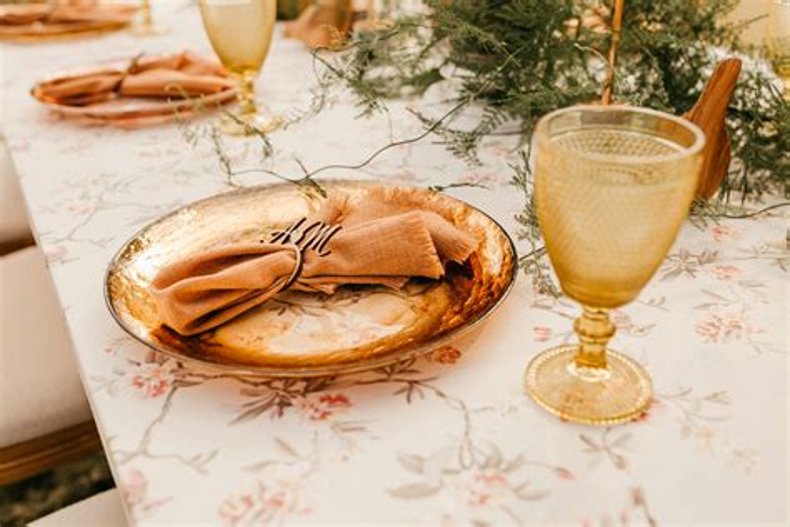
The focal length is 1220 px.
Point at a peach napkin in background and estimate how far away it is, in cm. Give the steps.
Location: (140, 80)
Endpoints: (37, 92), (225, 72)
Size in the image = sqrt((225 - 37)^2 + (92 - 72)^2) = 189 px
Real size ≈ 19.1 cm
Depth = focal length * real size / size in the image = 1220 * 19.1 / 189 = 123.3 cm
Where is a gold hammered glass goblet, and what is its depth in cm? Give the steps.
Location: (605, 242)
Endpoints: (582, 419), (625, 109)
Size in the image = sqrt((625 - 582)^2 + (419 - 109)^2) = 313 px
Real size ≈ 17.2 cm
Depth = focal length * real size / size in the image = 1220 * 17.2 / 313 = 67.0 cm
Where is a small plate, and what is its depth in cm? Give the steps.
Location: (309, 314)
Endpoints: (105, 287), (505, 294)
Size in the image = sqrt((505 - 105)^2 + (294 - 287)^2) = 400 px
Real size ≈ 25.5 cm
Depth = focal length * real size / size in the image = 1220 * 25.5 / 400 = 77.8 cm
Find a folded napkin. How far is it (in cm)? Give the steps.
Location: (344, 260)
Endpoints: (157, 301), (474, 237)
Size in the image = sqrt((474 - 157)^2 + (301 - 237)^2) = 323 px
Real size ≈ 20.6 cm
Depth = focal length * real size / size in the image = 1220 * 20.6 / 323 = 77.8 cm
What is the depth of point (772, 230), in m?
0.908
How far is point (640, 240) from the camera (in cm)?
65.7
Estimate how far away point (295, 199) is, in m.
0.938
